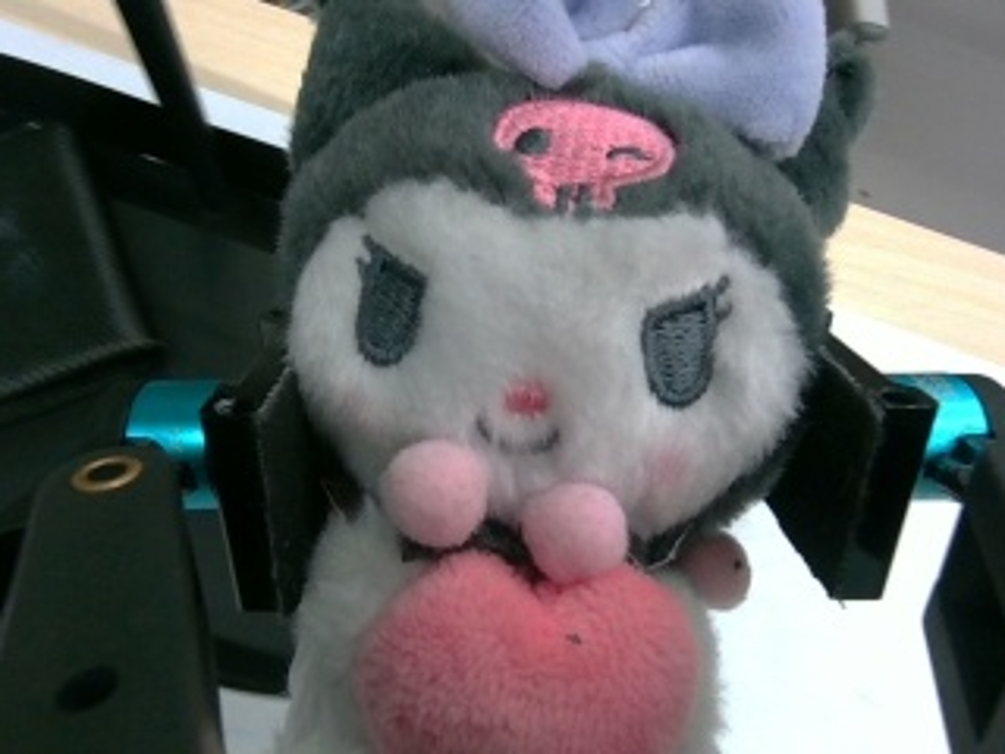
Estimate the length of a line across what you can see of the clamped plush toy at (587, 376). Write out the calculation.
Physical size: about 6.1 cm
Opposite edges: (298, 375), (807, 378)
Apparent size = sqrt((807 - 298)^2 + (378 - 375)^2) = 509 px
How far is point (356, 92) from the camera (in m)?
0.091
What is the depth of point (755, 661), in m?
0.209
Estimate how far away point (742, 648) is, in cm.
21.0
